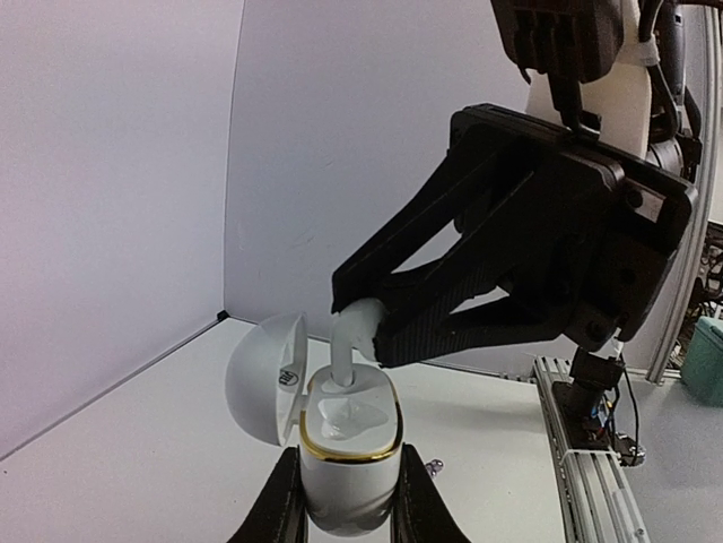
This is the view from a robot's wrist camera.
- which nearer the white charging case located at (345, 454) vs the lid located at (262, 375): the white charging case
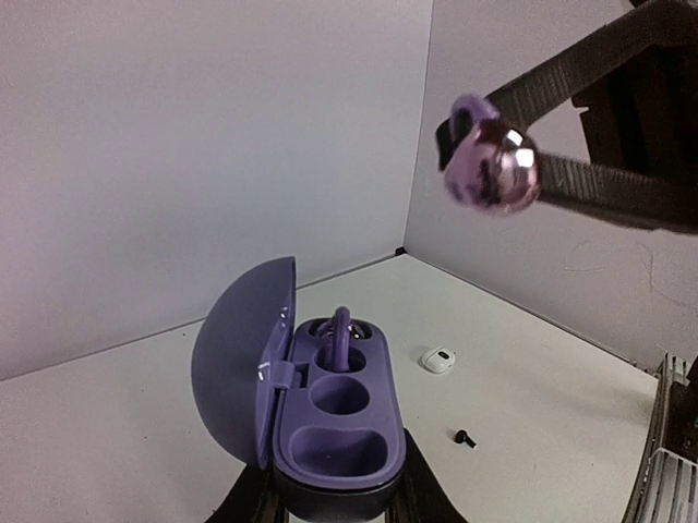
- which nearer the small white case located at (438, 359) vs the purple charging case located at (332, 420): the purple charging case
